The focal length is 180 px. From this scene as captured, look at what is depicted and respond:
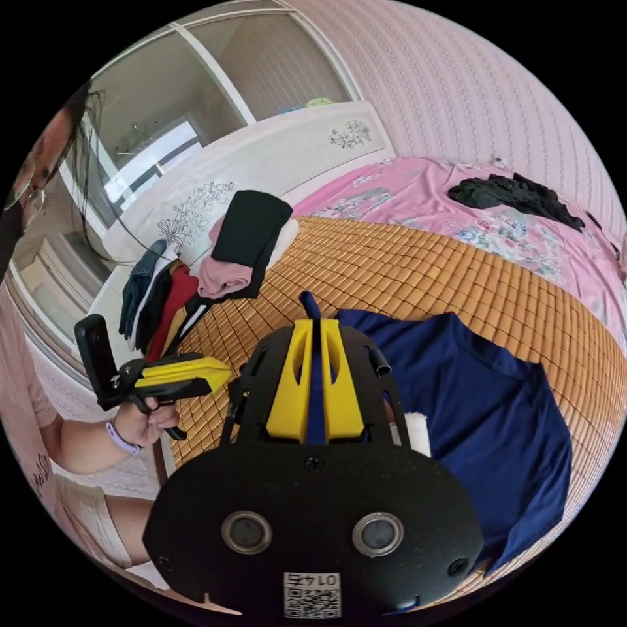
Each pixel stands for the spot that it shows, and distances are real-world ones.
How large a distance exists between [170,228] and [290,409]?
3.273 ft

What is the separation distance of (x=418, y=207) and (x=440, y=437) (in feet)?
2.19

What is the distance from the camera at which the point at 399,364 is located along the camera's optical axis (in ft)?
0.84

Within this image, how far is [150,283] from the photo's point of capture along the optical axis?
402mm

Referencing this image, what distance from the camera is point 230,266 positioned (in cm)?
51.7

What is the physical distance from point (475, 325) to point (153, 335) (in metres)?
0.83

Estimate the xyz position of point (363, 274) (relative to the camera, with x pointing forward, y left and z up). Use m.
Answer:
(0.405, -0.114, 0.101)

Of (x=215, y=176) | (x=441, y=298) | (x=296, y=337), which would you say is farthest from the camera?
(x=215, y=176)

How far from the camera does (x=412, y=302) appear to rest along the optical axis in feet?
1.02

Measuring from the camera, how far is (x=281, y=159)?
0.76 m

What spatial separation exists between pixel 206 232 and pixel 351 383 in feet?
3.19

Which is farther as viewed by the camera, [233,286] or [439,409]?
[233,286]

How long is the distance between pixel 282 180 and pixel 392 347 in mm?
1009

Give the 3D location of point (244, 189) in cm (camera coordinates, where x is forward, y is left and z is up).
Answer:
(74.9, 34.9, 65.1)

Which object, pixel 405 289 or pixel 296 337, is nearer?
pixel 296 337

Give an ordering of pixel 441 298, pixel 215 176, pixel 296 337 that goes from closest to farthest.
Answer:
1. pixel 296 337
2. pixel 441 298
3. pixel 215 176

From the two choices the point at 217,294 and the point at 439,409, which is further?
the point at 217,294

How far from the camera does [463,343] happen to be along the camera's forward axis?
227 mm

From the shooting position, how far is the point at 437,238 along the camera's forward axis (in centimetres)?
37.9

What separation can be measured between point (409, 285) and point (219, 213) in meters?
0.89

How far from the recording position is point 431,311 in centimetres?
28.3

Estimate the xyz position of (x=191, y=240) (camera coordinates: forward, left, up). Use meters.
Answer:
(0.724, 0.592, 0.380)

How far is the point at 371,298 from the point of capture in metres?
0.35
